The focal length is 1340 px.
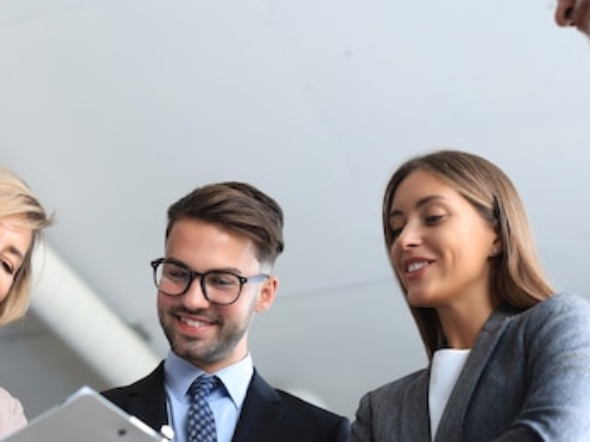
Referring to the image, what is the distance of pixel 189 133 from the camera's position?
5.76 metres

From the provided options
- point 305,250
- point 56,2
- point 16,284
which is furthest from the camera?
point 305,250

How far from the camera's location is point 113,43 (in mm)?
5242

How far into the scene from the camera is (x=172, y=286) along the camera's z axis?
328 centimetres

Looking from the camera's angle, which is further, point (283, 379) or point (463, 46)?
point (283, 379)

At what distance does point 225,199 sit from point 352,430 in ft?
2.64

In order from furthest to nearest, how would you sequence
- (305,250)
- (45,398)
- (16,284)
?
(45,398)
(305,250)
(16,284)

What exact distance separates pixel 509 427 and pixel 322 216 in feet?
12.7

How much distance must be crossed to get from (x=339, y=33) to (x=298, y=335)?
8.29 ft

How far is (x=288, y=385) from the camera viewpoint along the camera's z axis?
25.9 ft

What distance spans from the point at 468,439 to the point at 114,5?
300 centimetres

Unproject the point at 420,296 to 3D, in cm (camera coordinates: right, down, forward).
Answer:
(26, 15, 277)

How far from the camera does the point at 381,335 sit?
740 centimetres

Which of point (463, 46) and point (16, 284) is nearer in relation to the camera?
point (16, 284)

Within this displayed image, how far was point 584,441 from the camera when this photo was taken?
2349 millimetres

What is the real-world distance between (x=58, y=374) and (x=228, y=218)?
175 inches

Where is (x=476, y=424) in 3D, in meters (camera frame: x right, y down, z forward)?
(0.34, 0.38, 2.54)

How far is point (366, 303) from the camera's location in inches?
278

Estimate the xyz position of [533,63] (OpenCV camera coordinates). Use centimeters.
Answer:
(94, -62, 537)

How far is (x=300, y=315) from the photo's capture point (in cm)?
712

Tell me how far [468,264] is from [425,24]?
251 cm

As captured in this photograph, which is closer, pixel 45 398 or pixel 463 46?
pixel 463 46

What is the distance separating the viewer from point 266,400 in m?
3.26
